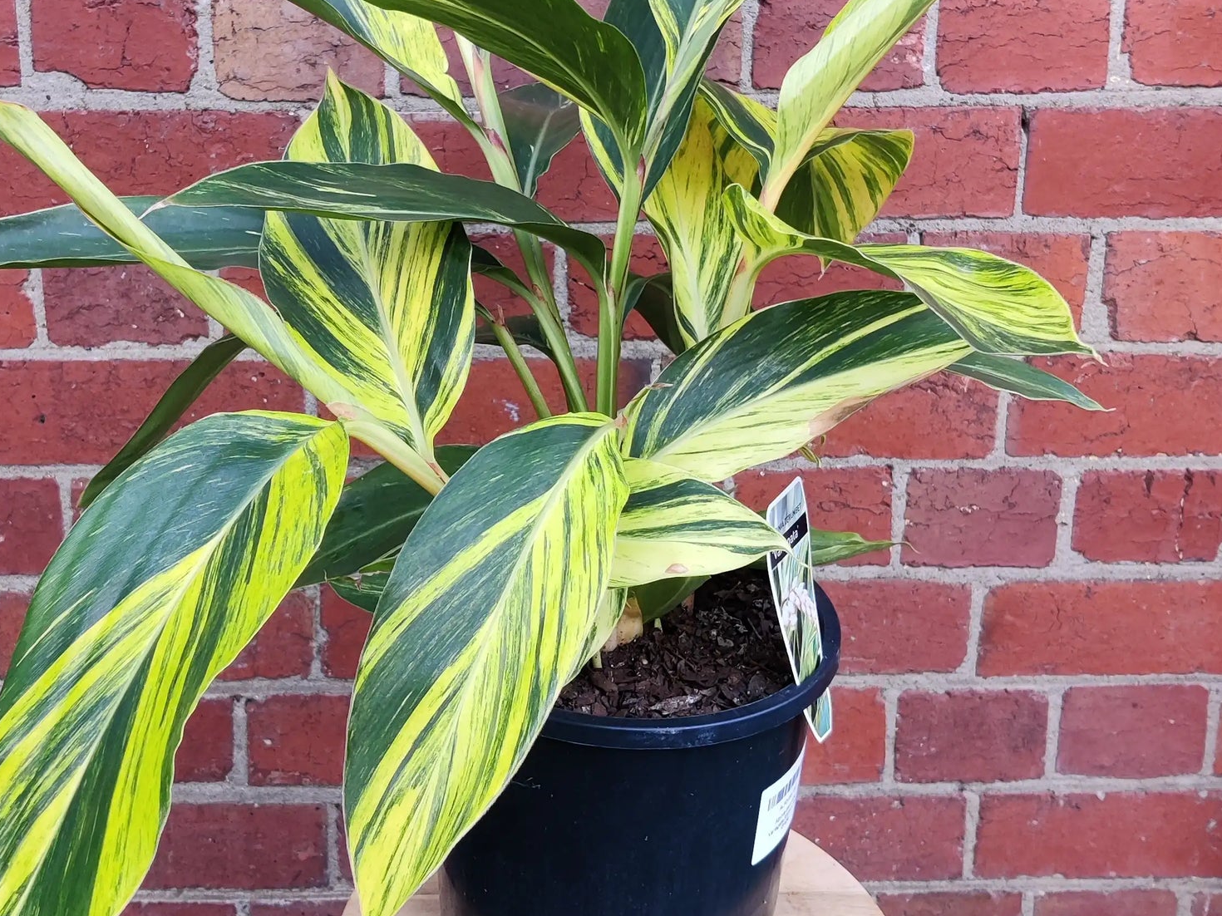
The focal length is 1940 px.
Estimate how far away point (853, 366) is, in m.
0.971
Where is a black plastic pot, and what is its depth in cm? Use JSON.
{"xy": [629, 876], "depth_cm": 101.6}
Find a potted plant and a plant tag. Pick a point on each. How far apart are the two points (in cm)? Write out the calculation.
Potted plant: at (398, 366), depth ≈ 100.0 cm
Plant tag: at (797, 597), depth ≈ 103.4 cm
Difference in the image plane ≈ 24.5 cm
Depth difference = 103.4 - 100.0 = 3.4 cm
Total distance = sqrt(difference in the image plane^2 + depth difference^2) = sqrt(24.5^2 + 3.4^2) = 24.7 cm
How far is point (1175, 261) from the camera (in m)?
1.328
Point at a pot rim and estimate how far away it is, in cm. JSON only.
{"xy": [716, 721], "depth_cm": 97.7}
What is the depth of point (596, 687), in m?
1.040
